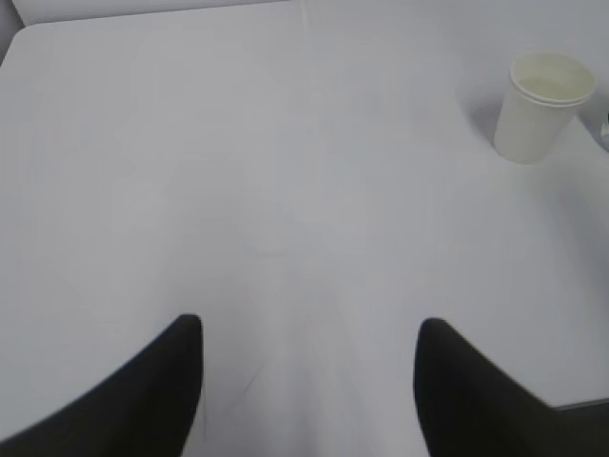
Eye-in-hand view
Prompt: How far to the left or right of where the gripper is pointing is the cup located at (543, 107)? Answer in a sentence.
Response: The left/right gap between the gripper fingers and the cup located at (543, 107) measures 19.9 centimeters to the right.

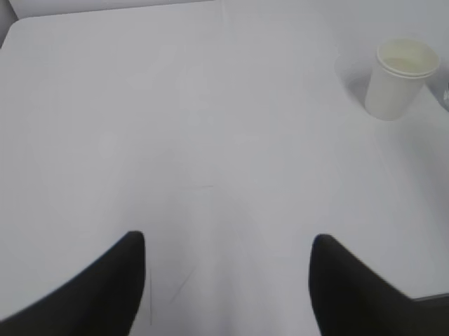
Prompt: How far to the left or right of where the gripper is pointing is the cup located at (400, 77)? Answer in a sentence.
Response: The left/right gap between the gripper fingers and the cup located at (400, 77) measures 19.8 centimeters to the right.

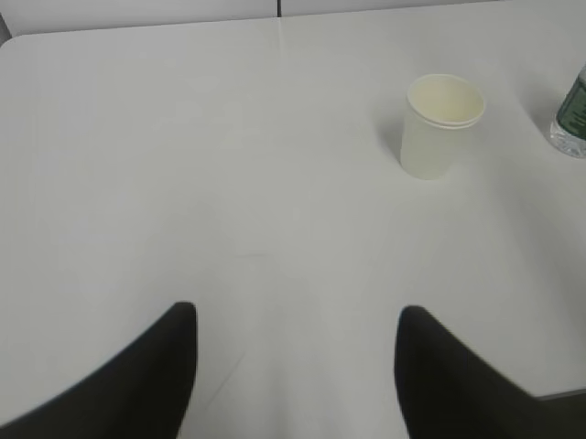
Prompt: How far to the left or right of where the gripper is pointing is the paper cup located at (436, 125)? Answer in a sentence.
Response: The left/right gap between the gripper fingers and the paper cup located at (436, 125) measures 11.9 centimeters to the right.

